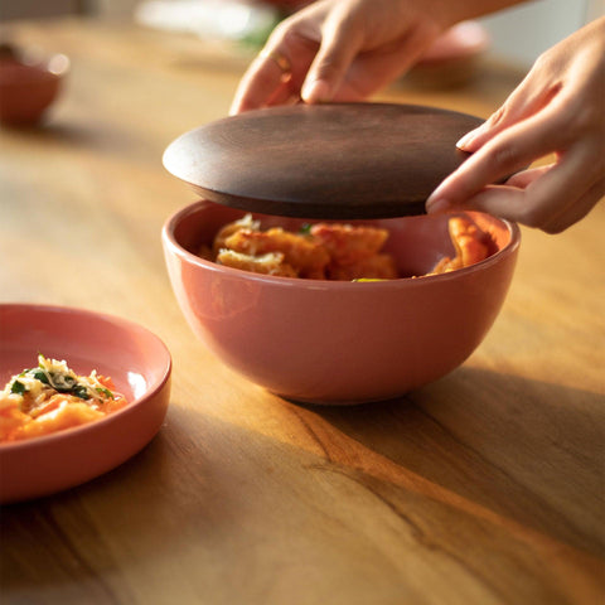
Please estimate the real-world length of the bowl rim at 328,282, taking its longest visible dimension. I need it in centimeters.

18.1

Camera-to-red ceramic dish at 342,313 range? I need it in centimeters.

70.9

